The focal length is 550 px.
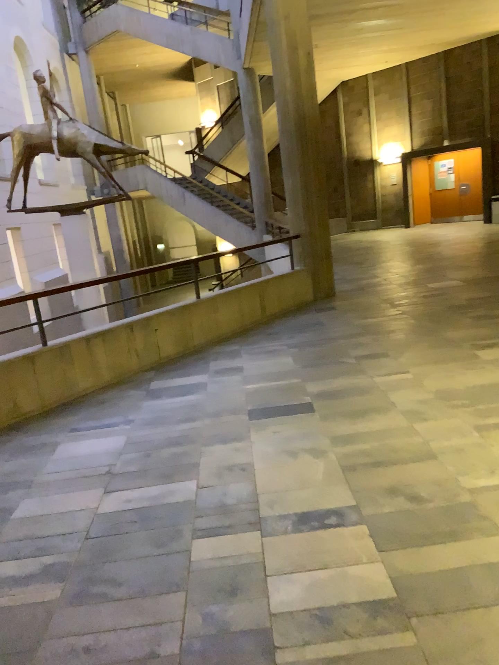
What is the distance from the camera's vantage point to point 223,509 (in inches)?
103

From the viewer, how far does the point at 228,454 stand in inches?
125

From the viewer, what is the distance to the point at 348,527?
92.4 inches

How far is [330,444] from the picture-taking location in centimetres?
314

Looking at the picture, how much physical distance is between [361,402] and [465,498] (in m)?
1.30

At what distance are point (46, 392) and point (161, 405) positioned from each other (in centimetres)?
98

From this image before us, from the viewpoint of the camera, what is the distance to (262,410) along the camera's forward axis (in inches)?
149

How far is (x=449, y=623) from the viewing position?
1.78 metres

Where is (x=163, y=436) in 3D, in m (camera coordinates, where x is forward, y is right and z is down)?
(3.54, -0.54, 0.71)

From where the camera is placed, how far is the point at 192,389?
441 cm

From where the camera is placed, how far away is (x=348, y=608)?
6.21 ft

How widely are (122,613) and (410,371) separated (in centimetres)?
282

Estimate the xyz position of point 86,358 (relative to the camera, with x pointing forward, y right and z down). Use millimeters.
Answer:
(4676, -1373, 281)

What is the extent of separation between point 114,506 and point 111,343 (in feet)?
7.59

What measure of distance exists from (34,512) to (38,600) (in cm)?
74

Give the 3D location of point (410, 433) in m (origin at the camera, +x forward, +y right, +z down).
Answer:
(3.14, 0.92, 0.62)

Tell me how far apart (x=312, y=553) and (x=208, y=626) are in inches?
20.3

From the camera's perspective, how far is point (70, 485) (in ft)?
9.93

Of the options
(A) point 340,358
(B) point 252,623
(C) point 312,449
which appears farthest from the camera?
(A) point 340,358

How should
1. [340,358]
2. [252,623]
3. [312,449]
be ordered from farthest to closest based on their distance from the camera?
[340,358] > [312,449] > [252,623]

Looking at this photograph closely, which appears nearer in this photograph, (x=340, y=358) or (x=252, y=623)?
(x=252, y=623)
